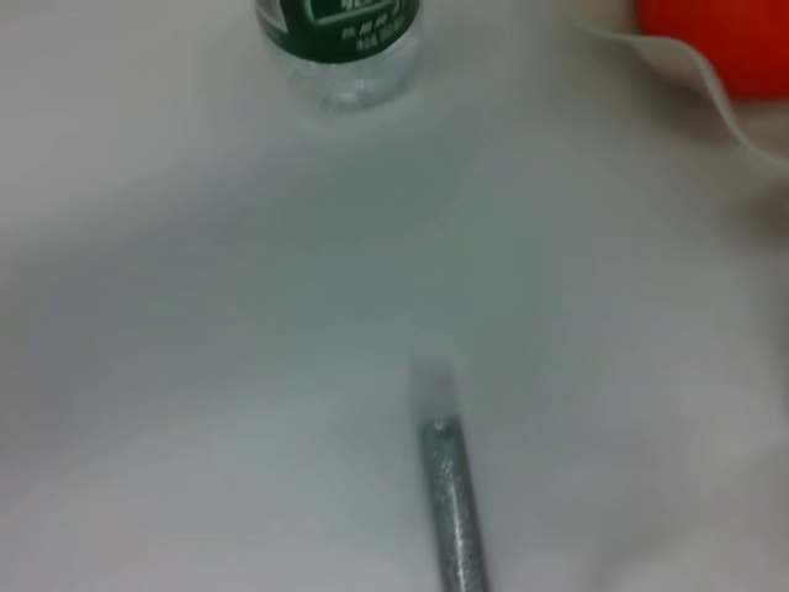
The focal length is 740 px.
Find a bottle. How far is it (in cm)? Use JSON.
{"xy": [347, 52], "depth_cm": 25.4}
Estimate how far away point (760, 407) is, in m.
0.237
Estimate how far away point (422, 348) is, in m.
0.249
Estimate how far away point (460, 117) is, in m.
0.280
